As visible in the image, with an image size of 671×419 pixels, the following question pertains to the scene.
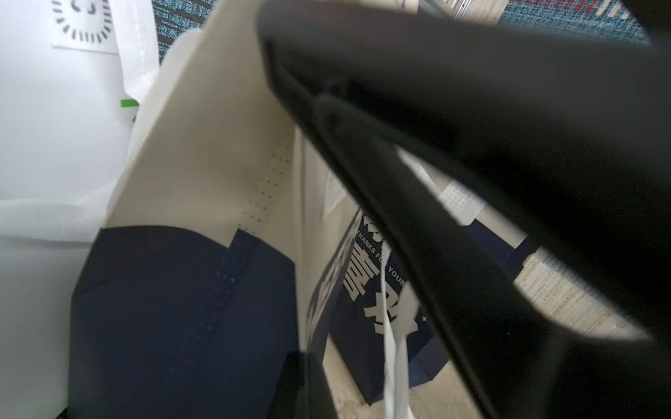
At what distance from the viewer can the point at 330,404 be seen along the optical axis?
0.075 m

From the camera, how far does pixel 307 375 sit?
83 millimetres

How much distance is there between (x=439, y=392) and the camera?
33.9 cm

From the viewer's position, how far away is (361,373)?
0.297 metres

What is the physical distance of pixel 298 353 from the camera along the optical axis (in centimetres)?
9.2

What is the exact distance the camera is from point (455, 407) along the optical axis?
0.332 metres

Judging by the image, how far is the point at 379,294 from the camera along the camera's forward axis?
29.9cm
